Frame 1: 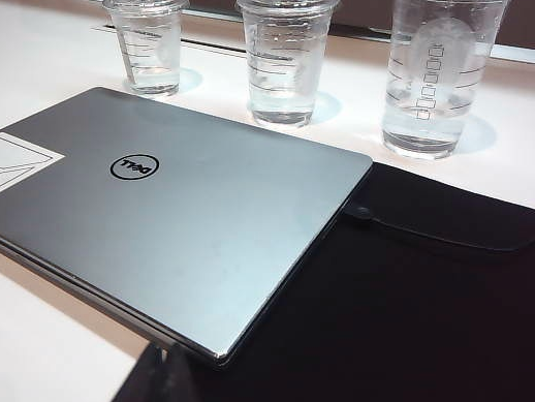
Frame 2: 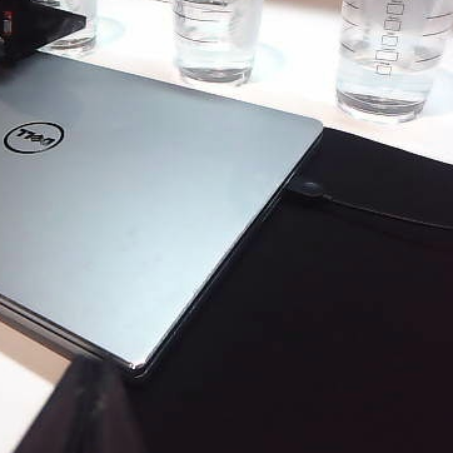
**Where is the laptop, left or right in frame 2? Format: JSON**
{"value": "left"}

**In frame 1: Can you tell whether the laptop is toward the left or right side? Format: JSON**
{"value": "left"}

